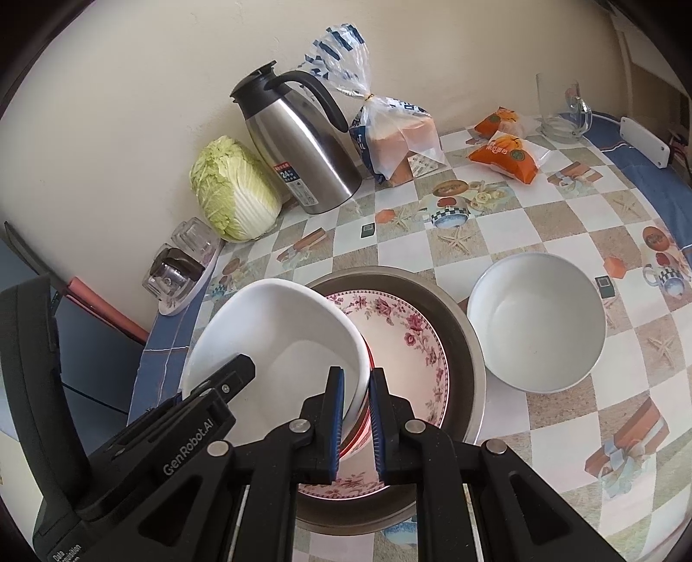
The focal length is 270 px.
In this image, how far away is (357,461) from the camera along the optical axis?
187 millimetres

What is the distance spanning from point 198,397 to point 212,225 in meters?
0.428

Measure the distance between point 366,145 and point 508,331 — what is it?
12.17 inches

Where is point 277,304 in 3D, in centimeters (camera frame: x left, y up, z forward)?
(4.5, 0.0, 15.8)

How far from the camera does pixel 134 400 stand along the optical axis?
0.473m

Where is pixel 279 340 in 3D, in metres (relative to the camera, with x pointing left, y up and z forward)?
(0.048, -0.024, 0.173)

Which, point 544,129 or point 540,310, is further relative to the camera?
point 544,129

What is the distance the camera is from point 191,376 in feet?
0.455

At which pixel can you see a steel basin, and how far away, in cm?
(463, 346), 17.1 cm

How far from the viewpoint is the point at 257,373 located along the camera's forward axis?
0.567 feet

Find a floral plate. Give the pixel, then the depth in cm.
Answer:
(407,337), 21.8 cm

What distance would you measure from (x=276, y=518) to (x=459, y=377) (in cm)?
15.0

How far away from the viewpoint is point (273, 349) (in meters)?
0.175

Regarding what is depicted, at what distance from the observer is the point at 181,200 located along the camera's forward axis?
57.3 centimetres

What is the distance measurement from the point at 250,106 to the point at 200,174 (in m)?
0.147

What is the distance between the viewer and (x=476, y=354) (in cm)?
16.3

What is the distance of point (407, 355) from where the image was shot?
0.215m

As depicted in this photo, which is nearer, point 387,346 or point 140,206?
point 387,346

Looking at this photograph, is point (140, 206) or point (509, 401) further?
point (140, 206)
